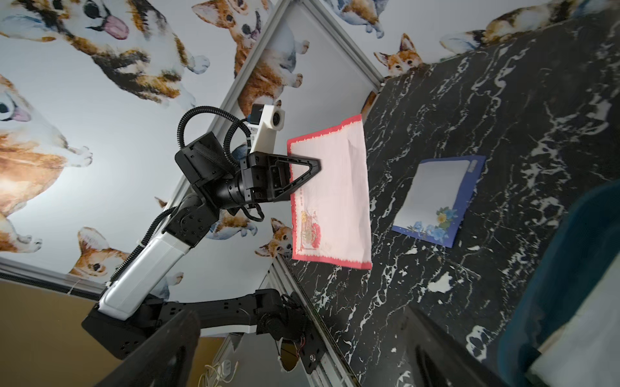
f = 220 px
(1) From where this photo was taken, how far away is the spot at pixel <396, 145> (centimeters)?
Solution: 58.6 centimeters
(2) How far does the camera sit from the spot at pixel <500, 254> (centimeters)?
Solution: 31.2 centimeters
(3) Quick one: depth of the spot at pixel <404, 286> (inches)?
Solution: 15.9 inches
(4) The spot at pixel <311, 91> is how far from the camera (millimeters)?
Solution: 751 millimeters
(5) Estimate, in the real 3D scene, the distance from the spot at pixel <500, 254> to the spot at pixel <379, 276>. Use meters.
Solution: 0.204 meters
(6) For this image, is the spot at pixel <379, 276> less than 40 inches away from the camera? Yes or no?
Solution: yes
